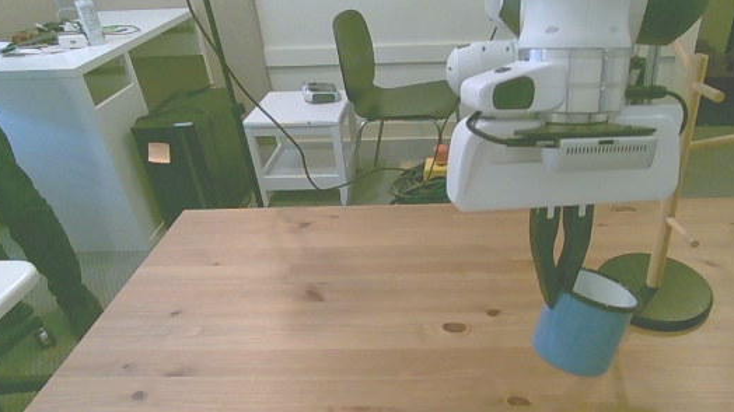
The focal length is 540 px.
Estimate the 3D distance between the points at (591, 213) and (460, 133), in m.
0.14
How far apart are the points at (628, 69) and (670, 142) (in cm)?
8.1
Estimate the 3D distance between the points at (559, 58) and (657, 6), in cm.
12.9
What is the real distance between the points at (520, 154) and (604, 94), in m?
0.08
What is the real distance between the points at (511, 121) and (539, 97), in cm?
2.7
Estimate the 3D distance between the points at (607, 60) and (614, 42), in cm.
1.3
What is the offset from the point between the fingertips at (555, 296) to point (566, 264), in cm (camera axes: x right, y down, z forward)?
0.5, -3.1, -2.3
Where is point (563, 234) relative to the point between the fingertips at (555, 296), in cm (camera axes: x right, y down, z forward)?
0.2, -5.8, -2.2
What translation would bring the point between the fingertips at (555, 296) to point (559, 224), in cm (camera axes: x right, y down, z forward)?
-0.5, -6.6, -3.8
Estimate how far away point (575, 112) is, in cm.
40.7
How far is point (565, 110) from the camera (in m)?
0.41
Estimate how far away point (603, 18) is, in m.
0.39
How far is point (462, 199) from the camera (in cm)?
44.1
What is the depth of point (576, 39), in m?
0.39
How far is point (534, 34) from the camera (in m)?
0.41
